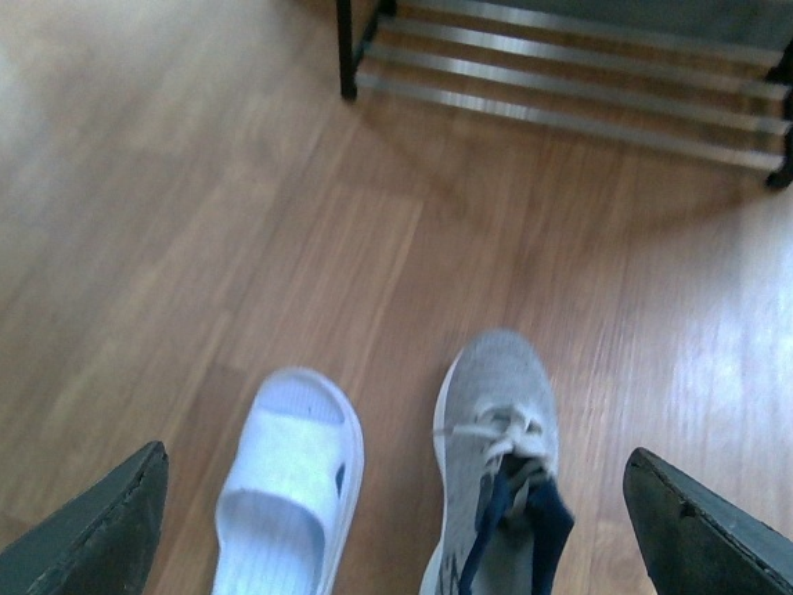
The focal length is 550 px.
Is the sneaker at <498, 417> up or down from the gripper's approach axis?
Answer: down
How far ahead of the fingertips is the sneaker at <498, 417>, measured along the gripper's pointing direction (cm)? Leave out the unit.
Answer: 24.5
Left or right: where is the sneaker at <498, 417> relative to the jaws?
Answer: right
